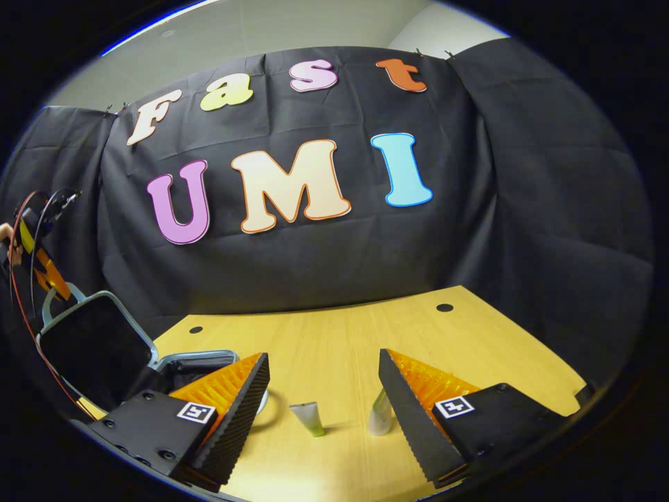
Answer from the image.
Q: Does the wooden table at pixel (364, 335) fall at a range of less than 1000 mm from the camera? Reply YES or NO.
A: YES
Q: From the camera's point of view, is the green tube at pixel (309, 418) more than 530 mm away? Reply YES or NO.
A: NO
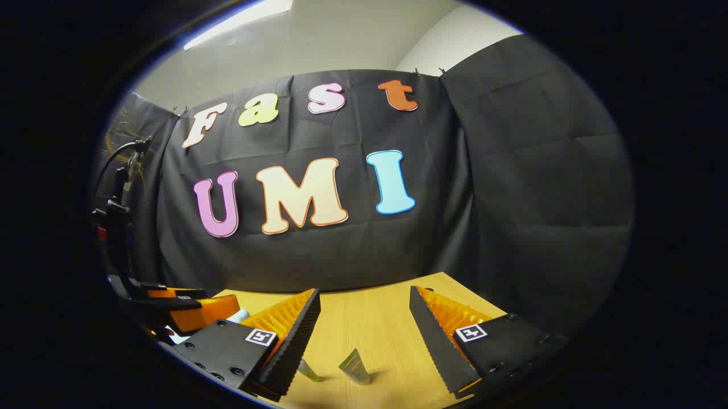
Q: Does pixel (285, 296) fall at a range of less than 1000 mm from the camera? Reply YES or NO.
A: YES
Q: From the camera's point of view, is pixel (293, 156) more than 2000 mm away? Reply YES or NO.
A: NO
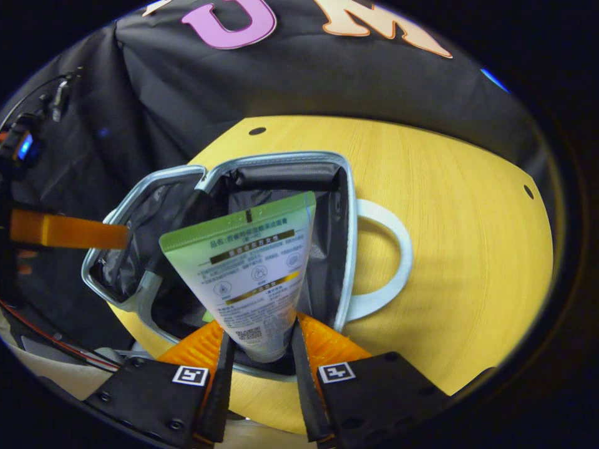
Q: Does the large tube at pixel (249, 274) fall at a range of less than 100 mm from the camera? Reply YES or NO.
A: YES
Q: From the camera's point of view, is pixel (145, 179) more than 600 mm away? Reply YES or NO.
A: NO
